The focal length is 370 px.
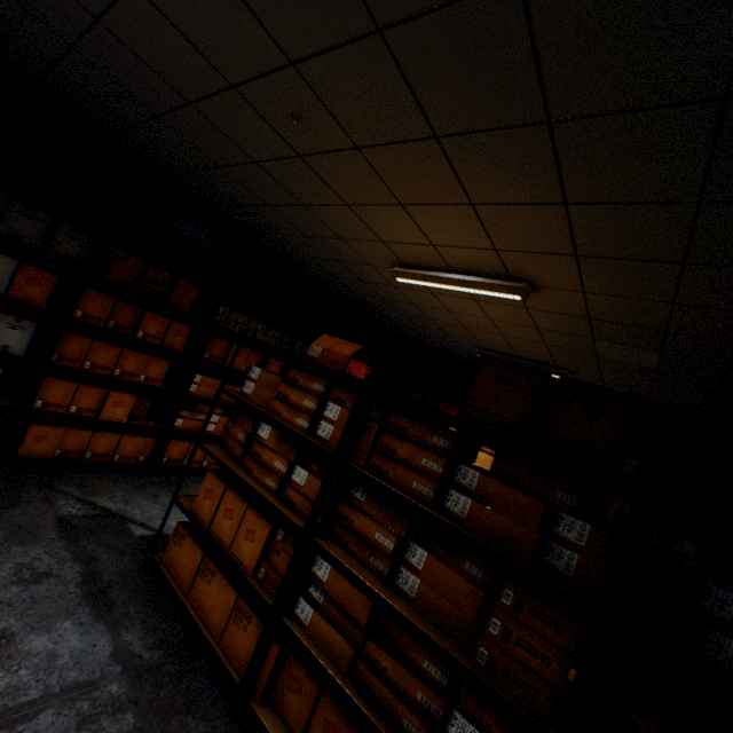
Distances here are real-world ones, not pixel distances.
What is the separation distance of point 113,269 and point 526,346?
14.4 ft

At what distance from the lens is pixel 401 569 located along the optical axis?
166 centimetres

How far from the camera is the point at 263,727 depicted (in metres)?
1.71

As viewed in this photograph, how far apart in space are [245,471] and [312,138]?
206 cm

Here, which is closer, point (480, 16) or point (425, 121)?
point (480, 16)

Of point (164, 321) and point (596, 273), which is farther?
point (164, 321)

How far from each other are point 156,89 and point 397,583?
307cm

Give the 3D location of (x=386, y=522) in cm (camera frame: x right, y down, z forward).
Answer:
(10, 75, 176)

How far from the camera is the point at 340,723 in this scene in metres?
1.61

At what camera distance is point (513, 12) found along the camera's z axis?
1.09 m

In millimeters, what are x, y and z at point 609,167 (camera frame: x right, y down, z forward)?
(988, -807, 1488)

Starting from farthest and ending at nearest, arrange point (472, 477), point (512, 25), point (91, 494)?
point (91, 494), point (472, 477), point (512, 25)

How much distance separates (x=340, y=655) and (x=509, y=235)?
241 cm

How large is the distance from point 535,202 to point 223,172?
245 centimetres

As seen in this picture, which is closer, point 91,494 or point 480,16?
point 480,16

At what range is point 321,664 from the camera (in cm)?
164

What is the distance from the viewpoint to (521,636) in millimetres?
1311

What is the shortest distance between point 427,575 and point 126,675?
159 centimetres

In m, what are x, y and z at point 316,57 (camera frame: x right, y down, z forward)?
(-0.21, -1.29, 1.53)

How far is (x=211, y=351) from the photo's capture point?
13.8 ft

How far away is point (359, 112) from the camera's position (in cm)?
174

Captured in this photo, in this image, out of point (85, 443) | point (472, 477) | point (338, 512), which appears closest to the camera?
point (472, 477)

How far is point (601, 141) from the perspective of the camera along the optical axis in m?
1.39
